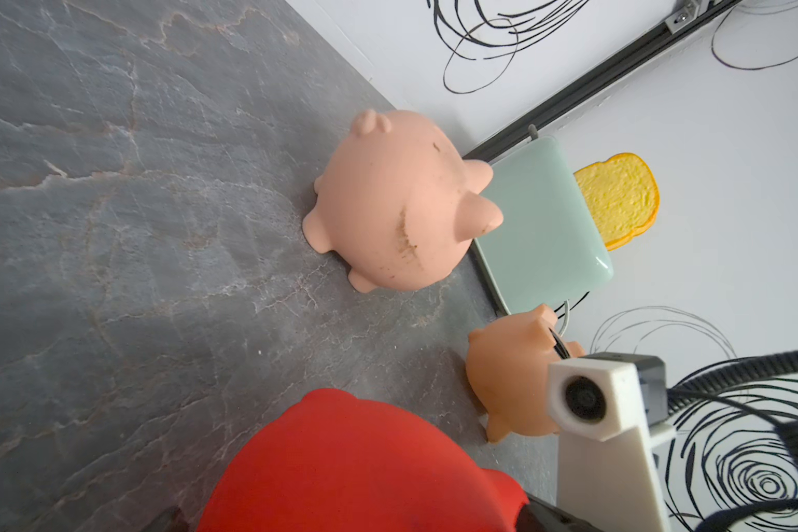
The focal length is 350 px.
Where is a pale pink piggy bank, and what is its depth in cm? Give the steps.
Position in the image: (399, 212)
Opposite edges: (331, 157), (462, 257)
Size in the image = sqrt((462 - 331)**2 + (257 - 157)**2) = 165 px
Physical size ~ 10.5 cm
Depth = focal length * physical size / size in the image = 350 * 10.5 / 165 = 22.3 cm
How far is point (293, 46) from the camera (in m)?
0.331
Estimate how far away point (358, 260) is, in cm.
23.7
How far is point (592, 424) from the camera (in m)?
0.160
